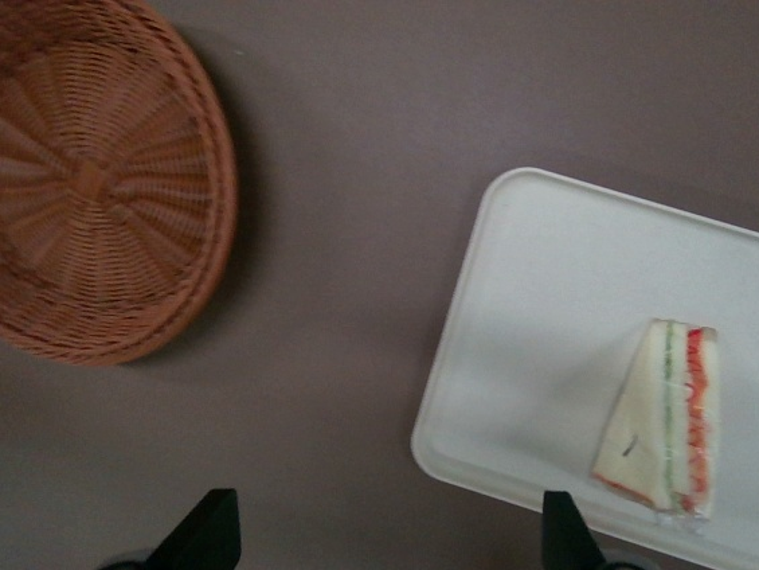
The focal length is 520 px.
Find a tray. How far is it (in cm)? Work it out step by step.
Pixel: (564, 323)
Endpoints: (626, 541), (718, 222)
Size in the image = sqrt((718 - 626)^2 + (541 - 222)^2) = 332 px
Actual size ≈ 27.0 cm
Depth = focal length * actual size / size in the image = 520 * 27.0 / 332 = 42.3 cm
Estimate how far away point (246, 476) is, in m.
0.481
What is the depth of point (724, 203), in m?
0.380
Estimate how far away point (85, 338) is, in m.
0.433
